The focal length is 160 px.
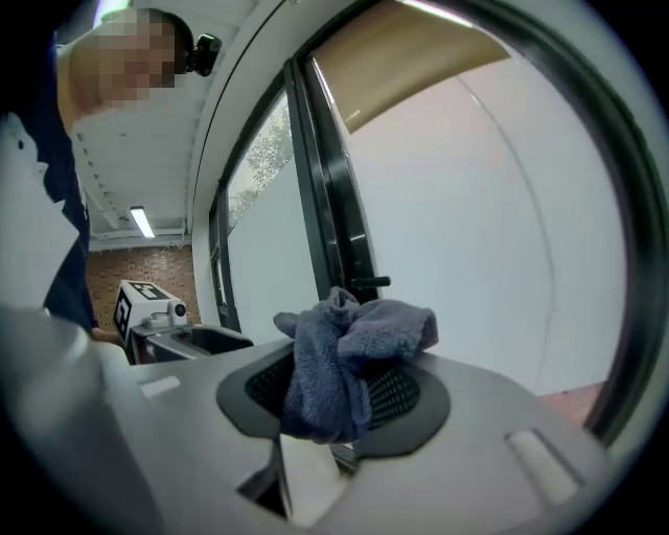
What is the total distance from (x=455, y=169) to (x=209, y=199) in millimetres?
2927

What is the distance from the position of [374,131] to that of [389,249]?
1.214 feet

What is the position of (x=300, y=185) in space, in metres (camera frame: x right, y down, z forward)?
(-0.124, -0.282, 0.538)

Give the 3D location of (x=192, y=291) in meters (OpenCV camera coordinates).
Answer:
(-3.059, 0.620, 2.717)

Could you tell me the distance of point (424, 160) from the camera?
323 mm

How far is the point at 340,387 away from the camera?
0.075m

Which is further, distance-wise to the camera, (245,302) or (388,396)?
(245,302)

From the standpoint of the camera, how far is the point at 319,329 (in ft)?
0.290

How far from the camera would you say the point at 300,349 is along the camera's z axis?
84 millimetres

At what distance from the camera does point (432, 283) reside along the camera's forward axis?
1.115 feet

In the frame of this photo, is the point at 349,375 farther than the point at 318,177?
No

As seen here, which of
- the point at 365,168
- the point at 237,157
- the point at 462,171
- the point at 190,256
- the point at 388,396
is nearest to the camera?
the point at 388,396

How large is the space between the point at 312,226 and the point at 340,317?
447 millimetres

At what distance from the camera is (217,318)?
6.650ft

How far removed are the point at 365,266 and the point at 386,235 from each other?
0.105 meters

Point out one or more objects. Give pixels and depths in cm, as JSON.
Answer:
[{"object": "handle", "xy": [367, 282], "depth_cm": 38.9}, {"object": "cloth", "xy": [345, 356], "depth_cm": 7.8}]

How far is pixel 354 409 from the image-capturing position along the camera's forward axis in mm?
73

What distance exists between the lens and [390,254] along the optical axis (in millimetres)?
408
